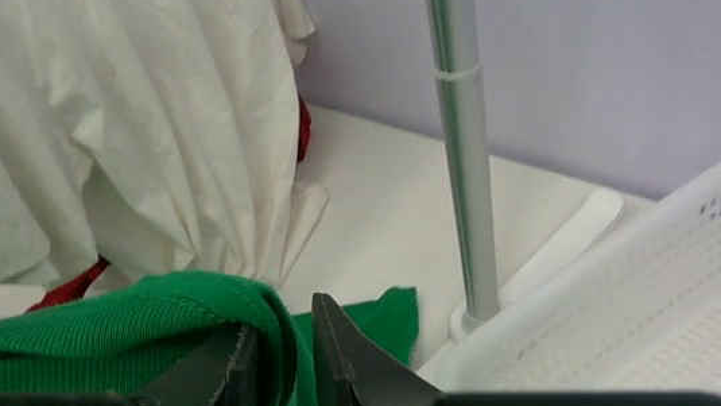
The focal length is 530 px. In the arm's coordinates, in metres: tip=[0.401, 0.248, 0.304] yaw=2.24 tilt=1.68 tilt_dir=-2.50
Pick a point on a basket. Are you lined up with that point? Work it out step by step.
Basket: pixel (630, 314)
Spot straight below the gripper: below the picture
Gap right in the picture ~ 0.190 m
Gap up in the picture ~ 0.138 m
Picture right, in the arm's axes = (cos(yaw), sin(yaw)) = (cos(2.24), sin(2.24)) = (-0.620, 0.784)
Picture up, in the arm's axes = (-sin(yaw), cos(yaw)) = (-0.784, -0.620)
Move = gap right * picture right + gap up * picture up = 0.190 * (-0.620, 0.784) + 0.138 * (-0.784, -0.620) = (-0.226, 0.063) m
Goal = tip + move = (0.401, 0.248) + (-0.226, 0.063) = (0.175, 0.311) m
Length of the move = sqrt((-0.226)**2 + 0.063**2) = 0.235 m
Lined up (within 0.02 m)? 0.235 >= 0.02, so no
